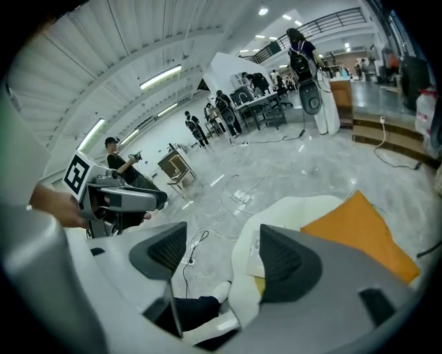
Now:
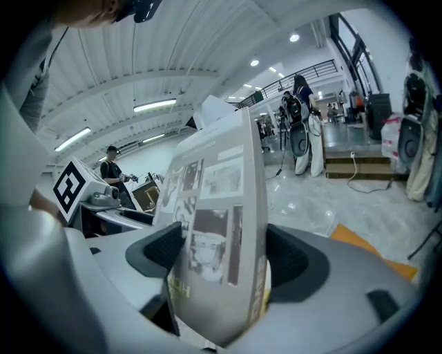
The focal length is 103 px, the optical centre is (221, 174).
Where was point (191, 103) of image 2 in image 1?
[198, 65]
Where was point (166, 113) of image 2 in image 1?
[174, 81]
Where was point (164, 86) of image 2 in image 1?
[165, 55]
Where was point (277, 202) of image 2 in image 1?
[299, 162]
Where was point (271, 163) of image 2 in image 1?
[293, 121]
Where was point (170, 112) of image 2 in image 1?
[178, 79]
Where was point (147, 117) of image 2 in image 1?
[156, 90]
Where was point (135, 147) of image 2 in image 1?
[151, 123]
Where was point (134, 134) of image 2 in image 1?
[147, 110]
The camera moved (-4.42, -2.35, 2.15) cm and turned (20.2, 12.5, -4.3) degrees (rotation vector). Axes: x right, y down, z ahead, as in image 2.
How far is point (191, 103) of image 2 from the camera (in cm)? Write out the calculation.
Match in image 1: (198, 65)
Lens distortion: too large to triangulate
Estimated depth: about 353.5 cm
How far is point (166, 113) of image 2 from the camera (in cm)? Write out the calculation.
Match in image 1: (174, 81)
Lens distortion: too large to triangulate
Estimated depth: about 316.5 cm
